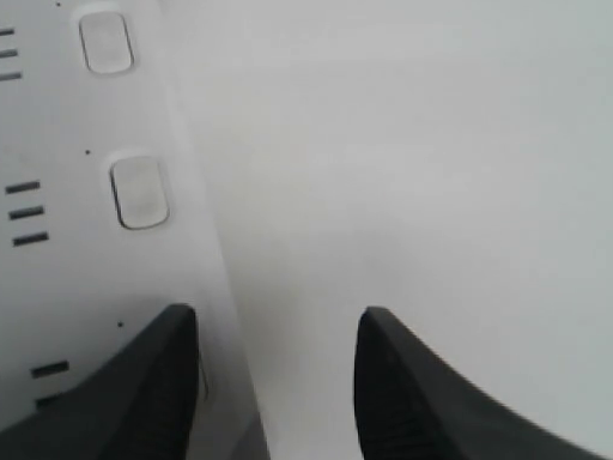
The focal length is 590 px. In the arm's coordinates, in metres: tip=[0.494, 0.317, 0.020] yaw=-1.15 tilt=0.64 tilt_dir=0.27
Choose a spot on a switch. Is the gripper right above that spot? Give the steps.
Switch: pixel (135, 176)
Where the gripper would land: (254, 380)
Offset right in the picture ≈ -0.034 m
Offset up in the picture ≈ 0.047 m
Picture right, in the arm's axes = (cos(yaw), sin(yaw)) = (cos(-1.15), sin(-1.15)) = (0.408, -0.913)
Picture up, in the arm's axes = (-sin(yaw), cos(yaw)) = (0.913, 0.408)
Move = offset right × picture right + offset up × picture up = -0.034 × (0.408, -0.913) + 0.047 × (0.913, 0.408) = (0.029, 0.050) m
New position = tip + move = (0.494, 0.317) + (0.029, 0.050) = (0.523, 0.367) m
Distance to move = √(0.029² + 0.050²) = 0.058 m
Lined up (within 0.02 m)? 0.058 ≥ 0.02, so no
